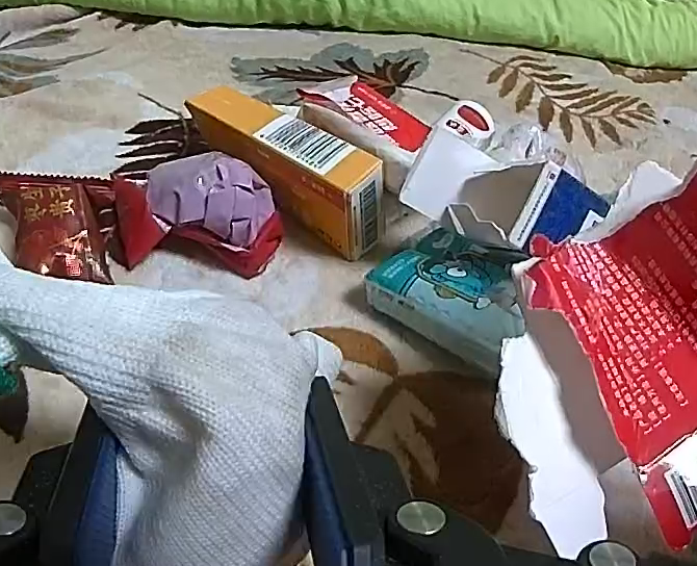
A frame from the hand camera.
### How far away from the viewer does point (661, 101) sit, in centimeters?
49.4 cm

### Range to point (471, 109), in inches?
13.3 in

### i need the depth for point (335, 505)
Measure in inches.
3.4 in

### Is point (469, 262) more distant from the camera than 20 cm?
yes

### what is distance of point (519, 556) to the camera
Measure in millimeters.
82 mm

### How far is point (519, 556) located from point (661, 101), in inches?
20.4 in

